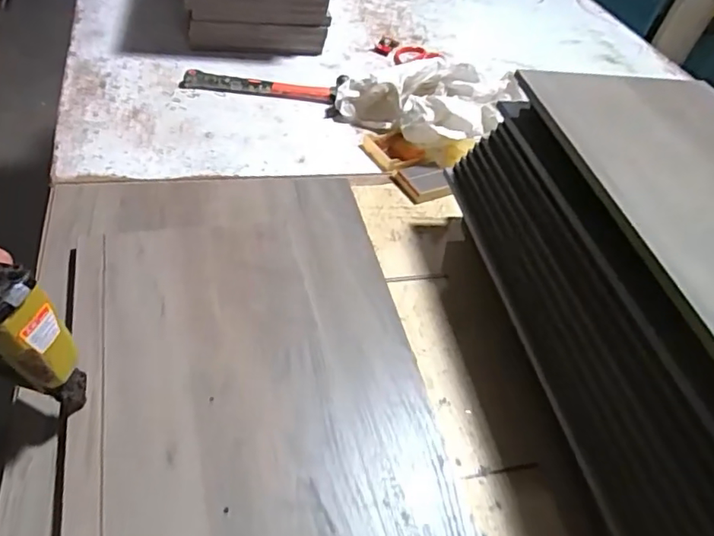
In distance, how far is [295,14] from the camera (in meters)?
0.900

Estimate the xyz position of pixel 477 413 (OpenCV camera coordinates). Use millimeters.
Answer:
(118, 143, 539)

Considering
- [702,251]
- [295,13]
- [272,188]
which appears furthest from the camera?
[295,13]

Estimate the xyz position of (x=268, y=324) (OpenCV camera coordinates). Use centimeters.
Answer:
(-8.8, 5.7, 53.4)

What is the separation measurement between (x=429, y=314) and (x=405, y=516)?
0.225 m

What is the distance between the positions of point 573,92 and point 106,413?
53.7cm

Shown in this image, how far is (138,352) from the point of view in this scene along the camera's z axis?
47.7 cm

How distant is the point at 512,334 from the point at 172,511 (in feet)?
1.244

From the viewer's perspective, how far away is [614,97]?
562 mm

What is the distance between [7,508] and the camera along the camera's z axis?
1.317ft

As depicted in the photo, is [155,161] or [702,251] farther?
[155,161]

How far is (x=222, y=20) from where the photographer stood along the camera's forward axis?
87.9 centimetres

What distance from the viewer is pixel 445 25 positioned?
3.874ft

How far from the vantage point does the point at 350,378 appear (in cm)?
51.7

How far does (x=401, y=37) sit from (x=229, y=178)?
1.869ft

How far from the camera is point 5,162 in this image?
1850 mm

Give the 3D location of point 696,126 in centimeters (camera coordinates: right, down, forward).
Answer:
(33.2, -13.9, 55.1)

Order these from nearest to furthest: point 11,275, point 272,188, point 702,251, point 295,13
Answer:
point 11,275 < point 702,251 < point 272,188 < point 295,13

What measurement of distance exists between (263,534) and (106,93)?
672 mm

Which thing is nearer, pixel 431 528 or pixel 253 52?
pixel 431 528

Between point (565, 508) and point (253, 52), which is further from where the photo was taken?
point (253, 52)

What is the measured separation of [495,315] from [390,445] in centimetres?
20.7

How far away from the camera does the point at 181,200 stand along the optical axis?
0.643 m
